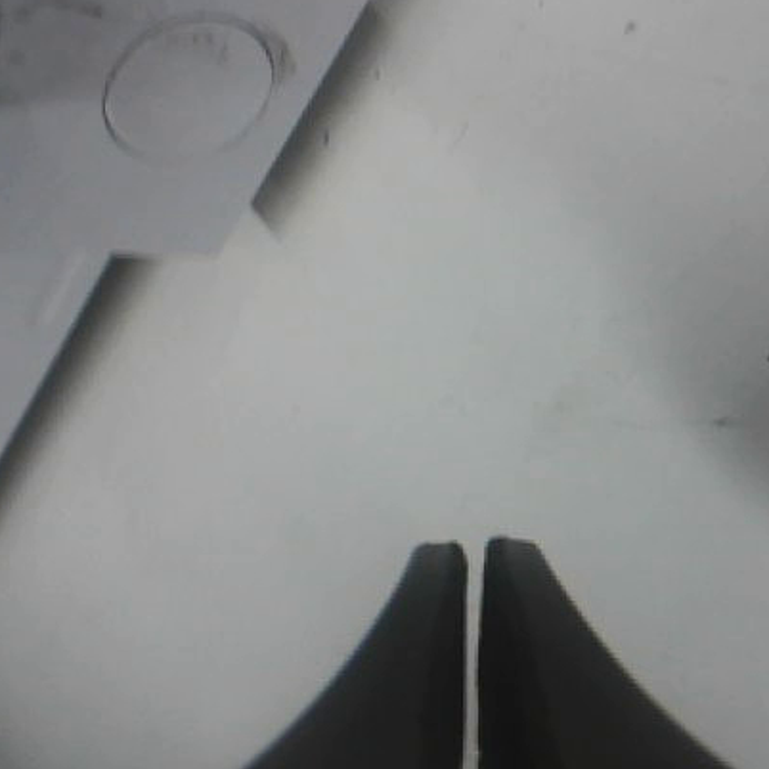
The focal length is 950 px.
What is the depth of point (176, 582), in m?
0.28
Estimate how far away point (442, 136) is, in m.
0.21
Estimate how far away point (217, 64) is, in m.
0.19
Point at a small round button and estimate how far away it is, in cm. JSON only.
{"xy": [190, 87], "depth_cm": 19.3}
